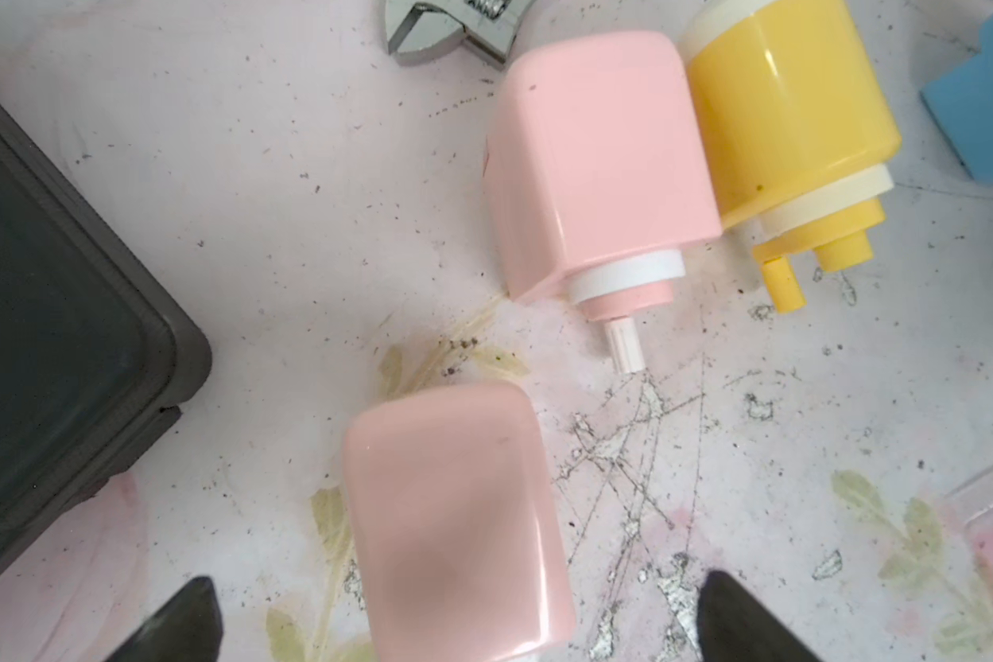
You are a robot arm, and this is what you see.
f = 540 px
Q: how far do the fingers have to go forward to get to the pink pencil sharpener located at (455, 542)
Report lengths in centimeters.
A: 3.2
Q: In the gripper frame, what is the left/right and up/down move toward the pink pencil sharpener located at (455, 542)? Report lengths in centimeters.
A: left: 0.1; down: 2.2
